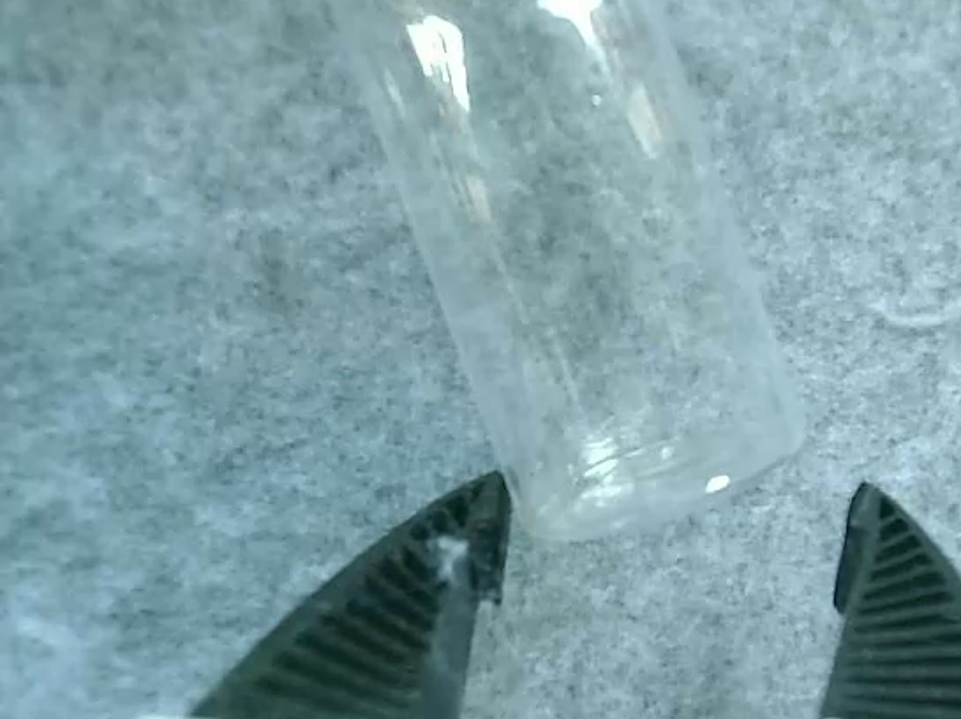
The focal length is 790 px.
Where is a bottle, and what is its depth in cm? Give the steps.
Position in the image: (526, 92)
Opposite edges: (420, 247), (704, 148)
Size in pixels = √((704 − 420)² + (247 − 148)²) = 301 px
True size ≈ 5.1 cm
Distance = focal length × true size ÷ size in pixels = 790 × 5.1 ÷ 301 = 13.4 cm
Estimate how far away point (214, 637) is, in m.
0.117
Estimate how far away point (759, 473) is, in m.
0.138
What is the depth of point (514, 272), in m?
0.128
